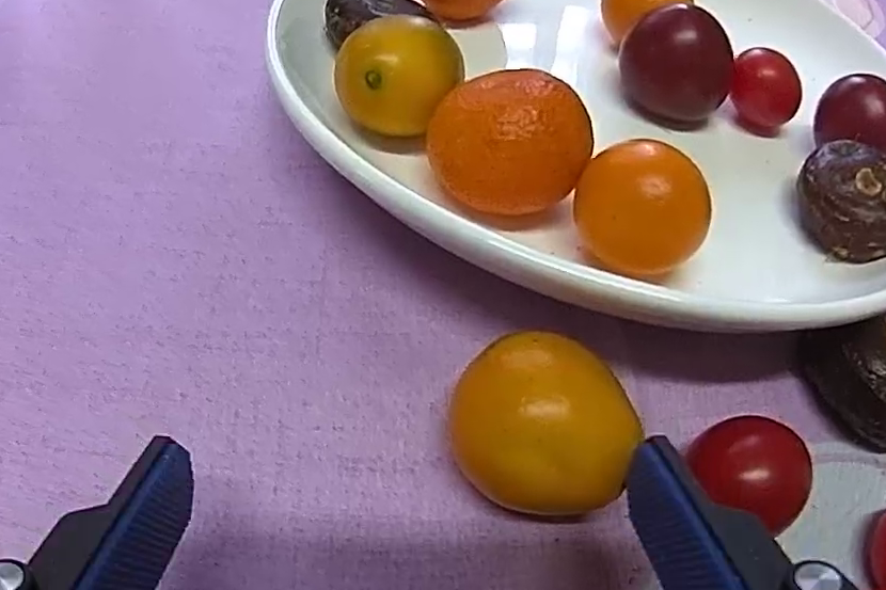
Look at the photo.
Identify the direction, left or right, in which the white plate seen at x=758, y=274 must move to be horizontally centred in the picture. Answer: left
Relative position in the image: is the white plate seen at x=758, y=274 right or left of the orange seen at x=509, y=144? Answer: right
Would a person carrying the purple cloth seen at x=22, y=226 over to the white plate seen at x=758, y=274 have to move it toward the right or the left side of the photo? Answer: right
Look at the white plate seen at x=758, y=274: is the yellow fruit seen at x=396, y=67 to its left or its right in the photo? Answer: left
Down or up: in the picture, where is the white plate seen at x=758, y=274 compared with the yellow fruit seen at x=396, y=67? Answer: down
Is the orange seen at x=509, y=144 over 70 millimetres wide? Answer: no
